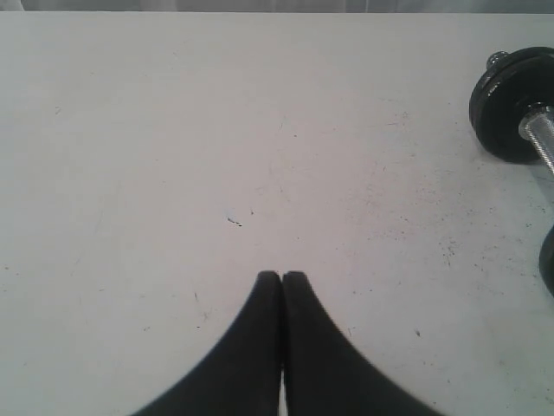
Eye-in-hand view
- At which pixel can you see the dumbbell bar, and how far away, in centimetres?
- (538, 135), 33.3cm
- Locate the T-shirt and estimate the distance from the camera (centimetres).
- I can't find the T-shirt in this picture.
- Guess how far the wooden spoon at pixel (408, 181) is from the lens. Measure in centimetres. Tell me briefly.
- This photo doesn't show any wooden spoon.
